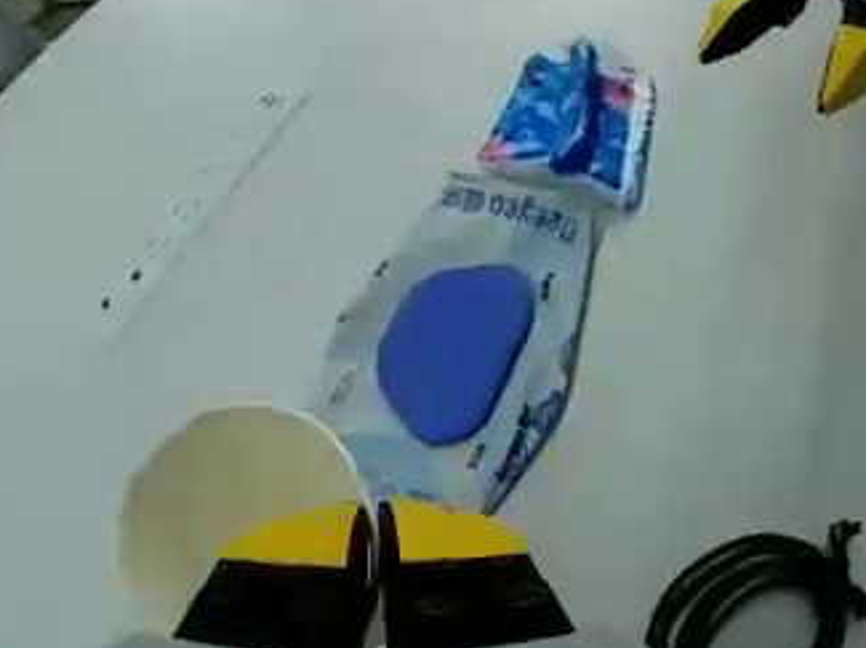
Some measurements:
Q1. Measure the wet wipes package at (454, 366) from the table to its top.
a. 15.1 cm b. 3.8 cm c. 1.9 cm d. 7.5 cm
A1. c.

